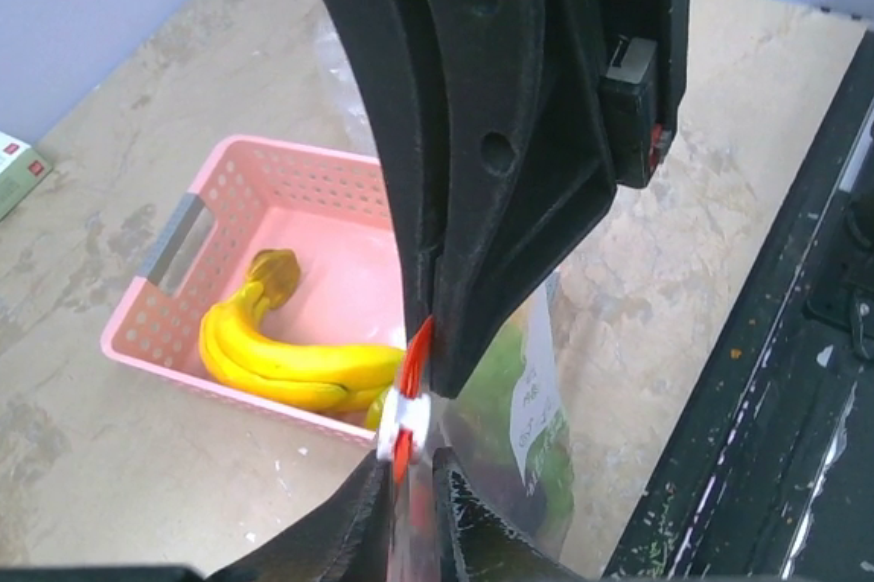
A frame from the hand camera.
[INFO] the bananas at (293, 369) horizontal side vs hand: Left
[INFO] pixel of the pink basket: (302, 160)
